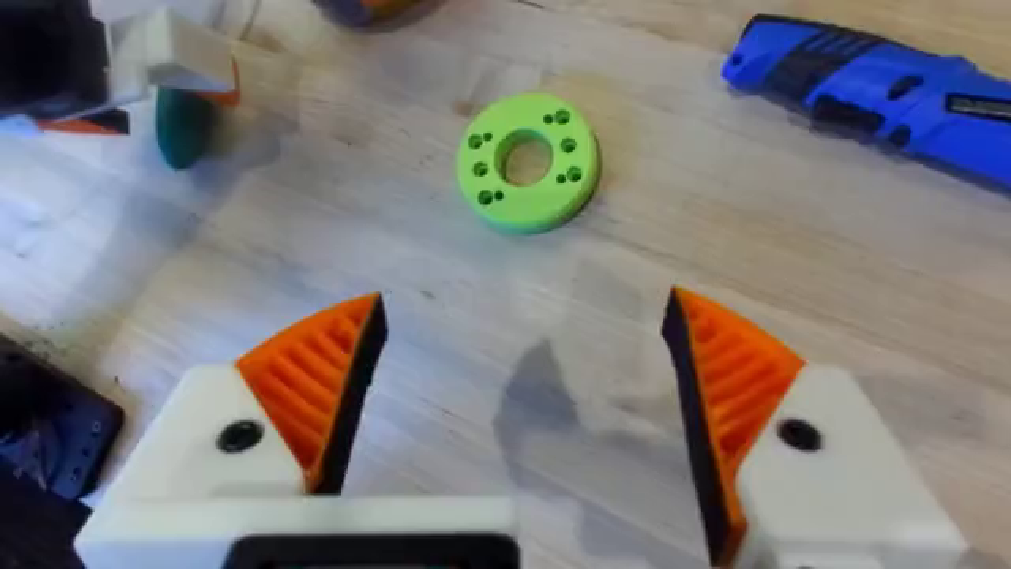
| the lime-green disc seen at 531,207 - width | 8.9 cm |
